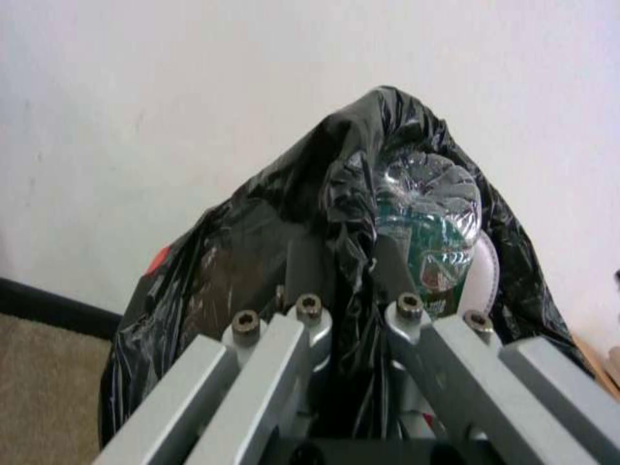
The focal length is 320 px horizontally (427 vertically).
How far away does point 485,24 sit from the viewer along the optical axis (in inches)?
15.04

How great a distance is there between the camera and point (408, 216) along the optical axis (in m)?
0.140

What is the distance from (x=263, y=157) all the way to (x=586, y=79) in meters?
0.459

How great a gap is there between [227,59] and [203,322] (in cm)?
28.9

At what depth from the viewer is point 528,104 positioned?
0.446 metres

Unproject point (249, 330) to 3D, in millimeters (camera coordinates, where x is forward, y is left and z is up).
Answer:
(90, 17, -21)

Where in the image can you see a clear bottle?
[429,220]

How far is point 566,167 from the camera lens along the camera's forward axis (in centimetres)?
51.5

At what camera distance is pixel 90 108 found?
361 mm

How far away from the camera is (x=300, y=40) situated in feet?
1.180

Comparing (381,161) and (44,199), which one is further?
(44,199)

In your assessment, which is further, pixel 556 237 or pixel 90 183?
pixel 556 237

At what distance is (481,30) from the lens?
0.385 metres

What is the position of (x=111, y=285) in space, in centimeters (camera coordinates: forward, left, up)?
(50.1, 31.4, -6.4)

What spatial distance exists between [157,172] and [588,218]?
74.4 cm

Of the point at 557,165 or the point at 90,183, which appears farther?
the point at 557,165

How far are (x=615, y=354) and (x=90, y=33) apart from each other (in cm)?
122.5

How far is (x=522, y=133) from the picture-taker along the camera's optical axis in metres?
0.470
